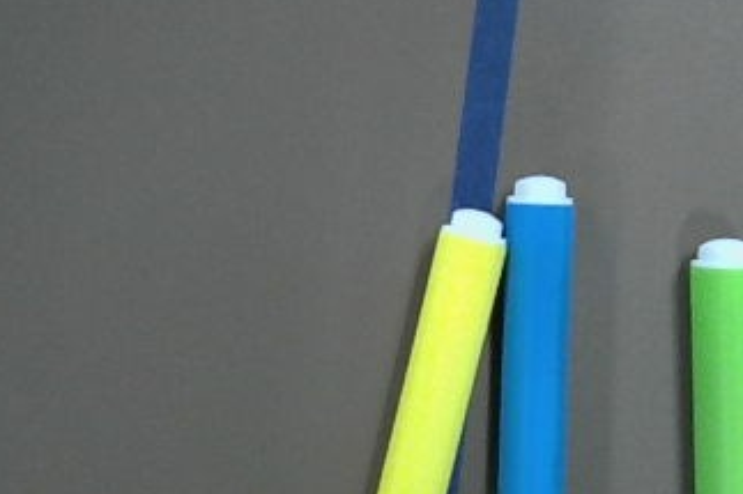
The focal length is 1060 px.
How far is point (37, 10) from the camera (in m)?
0.244
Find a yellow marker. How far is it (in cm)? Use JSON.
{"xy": [424, 440], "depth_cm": 22.9}
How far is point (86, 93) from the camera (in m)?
0.243
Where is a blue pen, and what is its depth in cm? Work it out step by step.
Location: (537, 417)
Opposite edges: (496, 466), (565, 468)
Span in pixels = √((565 - 496)² + (468 - 466)²) = 69 px
Physical span ≈ 1.5 cm
Distance = focal length · physical span / span in pixels = 1060 · 1.5 / 69 = 23.0 cm
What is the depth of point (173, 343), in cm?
24.3
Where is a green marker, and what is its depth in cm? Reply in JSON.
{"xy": [728, 449], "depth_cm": 22.7}
